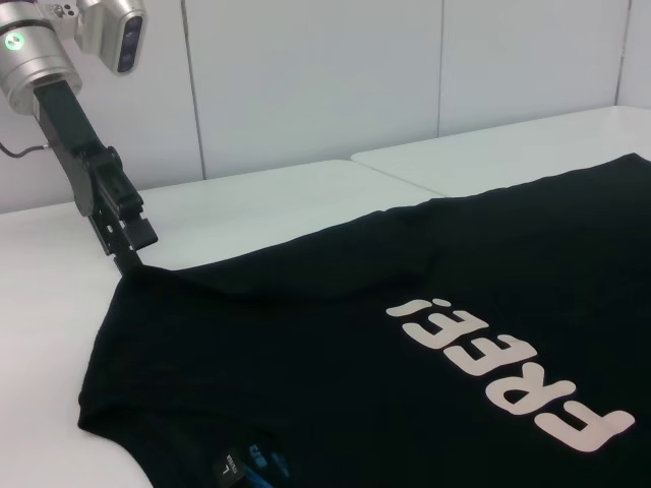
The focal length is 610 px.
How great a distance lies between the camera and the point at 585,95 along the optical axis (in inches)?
44.93

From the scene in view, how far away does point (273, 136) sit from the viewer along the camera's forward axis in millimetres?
869

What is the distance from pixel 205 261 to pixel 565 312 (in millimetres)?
311

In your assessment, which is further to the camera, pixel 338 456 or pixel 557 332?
pixel 557 332

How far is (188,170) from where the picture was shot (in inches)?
32.52

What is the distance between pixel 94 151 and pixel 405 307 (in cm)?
27.8

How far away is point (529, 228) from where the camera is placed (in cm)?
60.4

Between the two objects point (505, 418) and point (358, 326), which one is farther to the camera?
point (358, 326)

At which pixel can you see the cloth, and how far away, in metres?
(153,315), 0.454 metres

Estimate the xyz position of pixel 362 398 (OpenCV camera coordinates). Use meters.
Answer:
(0.018, 0.088, 0.357)

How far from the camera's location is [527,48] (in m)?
1.035

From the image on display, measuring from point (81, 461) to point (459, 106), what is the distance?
0.837 metres

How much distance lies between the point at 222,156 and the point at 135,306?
1.345 feet

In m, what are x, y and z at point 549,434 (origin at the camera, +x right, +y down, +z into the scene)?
(0.113, 0.098, 0.322)

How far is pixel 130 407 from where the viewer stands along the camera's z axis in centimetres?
35.6

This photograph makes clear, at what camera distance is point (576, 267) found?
20.29 inches

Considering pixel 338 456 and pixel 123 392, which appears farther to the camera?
pixel 123 392

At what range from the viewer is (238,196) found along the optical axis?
2.463ft
